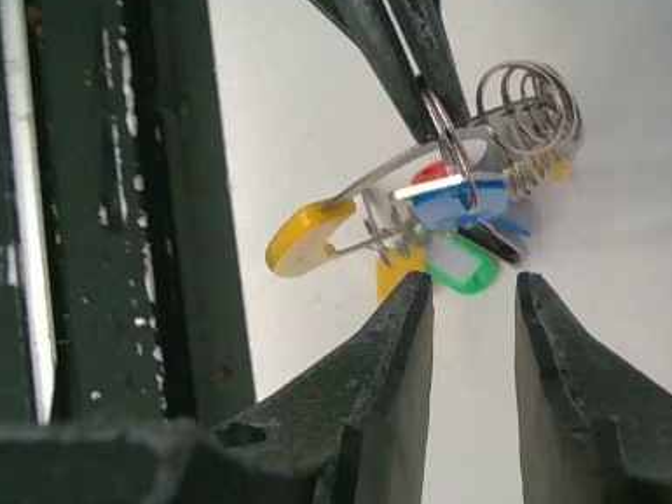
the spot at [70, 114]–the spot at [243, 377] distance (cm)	15.0
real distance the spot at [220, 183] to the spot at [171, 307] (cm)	6.3
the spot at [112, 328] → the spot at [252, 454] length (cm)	31.9
